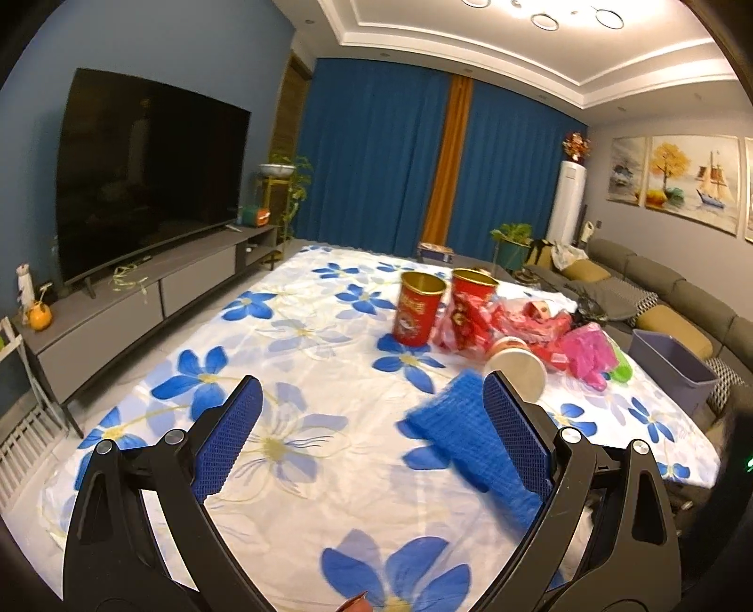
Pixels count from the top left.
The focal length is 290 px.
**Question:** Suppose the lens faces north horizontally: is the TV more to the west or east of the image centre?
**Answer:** West

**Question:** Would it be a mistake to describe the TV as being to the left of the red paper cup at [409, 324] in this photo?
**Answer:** No

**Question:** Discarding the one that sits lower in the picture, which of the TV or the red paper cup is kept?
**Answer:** The TV

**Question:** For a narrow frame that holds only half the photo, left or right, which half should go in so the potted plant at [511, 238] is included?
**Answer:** Right

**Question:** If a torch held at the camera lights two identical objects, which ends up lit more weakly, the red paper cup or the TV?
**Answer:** The TV

